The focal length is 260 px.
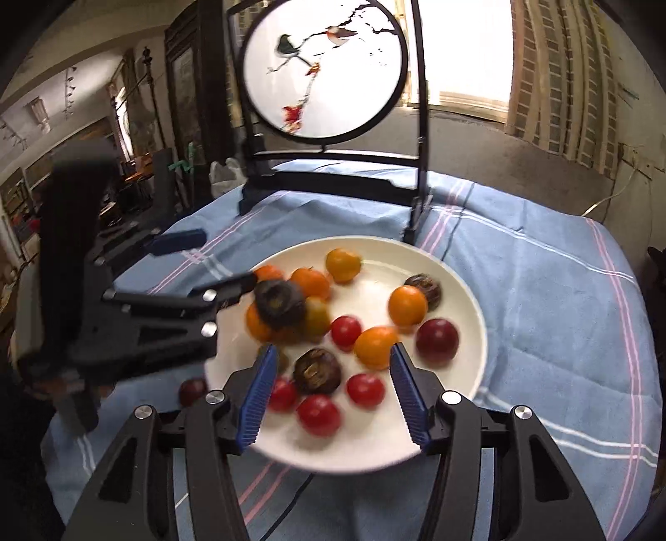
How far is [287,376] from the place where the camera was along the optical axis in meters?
0.21

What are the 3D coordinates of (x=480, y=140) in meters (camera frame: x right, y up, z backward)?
(0.555, 0.549, -0.753)

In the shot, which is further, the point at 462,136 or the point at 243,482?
the point at 462,136

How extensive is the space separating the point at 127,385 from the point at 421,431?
0.31m

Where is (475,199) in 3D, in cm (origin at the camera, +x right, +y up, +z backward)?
(27.9, 16.7, -43.5)

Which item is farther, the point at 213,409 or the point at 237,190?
the point at 237,190

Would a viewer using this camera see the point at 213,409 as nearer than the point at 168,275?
Yes

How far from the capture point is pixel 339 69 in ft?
0.94

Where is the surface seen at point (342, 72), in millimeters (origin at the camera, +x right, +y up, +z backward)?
(12, 317, -288)

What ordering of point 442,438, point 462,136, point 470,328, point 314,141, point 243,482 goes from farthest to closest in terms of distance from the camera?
point 462,136 > point 314,141 > point 470,328 > point 243,482 > point 442,438

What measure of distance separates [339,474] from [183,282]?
1.028ft

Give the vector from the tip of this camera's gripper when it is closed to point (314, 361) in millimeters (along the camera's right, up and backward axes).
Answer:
(-17, -25, -67)

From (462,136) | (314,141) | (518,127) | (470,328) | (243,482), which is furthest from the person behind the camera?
(462,136)

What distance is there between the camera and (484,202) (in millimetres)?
428

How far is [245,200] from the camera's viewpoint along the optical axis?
48.6 cm

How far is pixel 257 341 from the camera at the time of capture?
0.24m

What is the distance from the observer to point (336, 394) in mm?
198

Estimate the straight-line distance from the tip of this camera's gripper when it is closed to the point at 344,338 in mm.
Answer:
90

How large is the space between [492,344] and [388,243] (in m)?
0.17

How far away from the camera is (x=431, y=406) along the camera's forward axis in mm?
75

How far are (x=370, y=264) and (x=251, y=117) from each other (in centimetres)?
38.9

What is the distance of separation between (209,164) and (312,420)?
5.390 feet

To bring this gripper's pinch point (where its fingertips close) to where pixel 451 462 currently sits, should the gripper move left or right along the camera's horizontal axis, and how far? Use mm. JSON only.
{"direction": "right", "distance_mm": 29}

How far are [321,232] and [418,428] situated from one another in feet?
1.17

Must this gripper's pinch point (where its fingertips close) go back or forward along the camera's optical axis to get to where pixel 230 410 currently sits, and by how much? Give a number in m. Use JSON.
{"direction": "back", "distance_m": 0.057}

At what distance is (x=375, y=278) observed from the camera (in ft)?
0.96

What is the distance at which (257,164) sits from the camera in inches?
18.87
